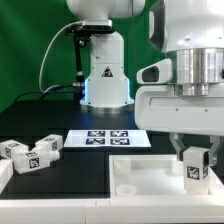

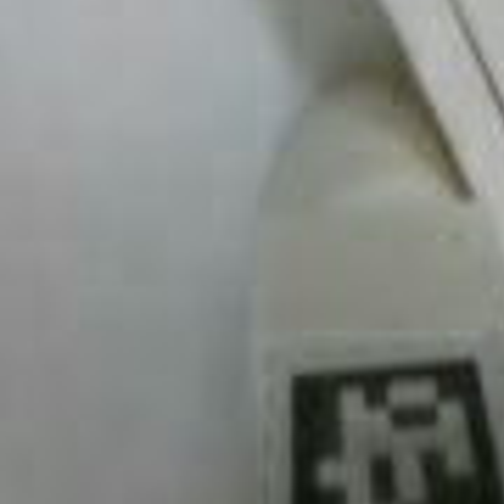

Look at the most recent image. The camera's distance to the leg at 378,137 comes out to 122 mm.
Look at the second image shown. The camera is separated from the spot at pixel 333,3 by 136 mm.
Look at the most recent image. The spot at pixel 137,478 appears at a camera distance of 153 mm.
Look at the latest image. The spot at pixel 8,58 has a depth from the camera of 138 mm.
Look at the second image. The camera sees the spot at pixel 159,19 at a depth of 136 mm.
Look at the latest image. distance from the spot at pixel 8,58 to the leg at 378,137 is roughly 56 mm
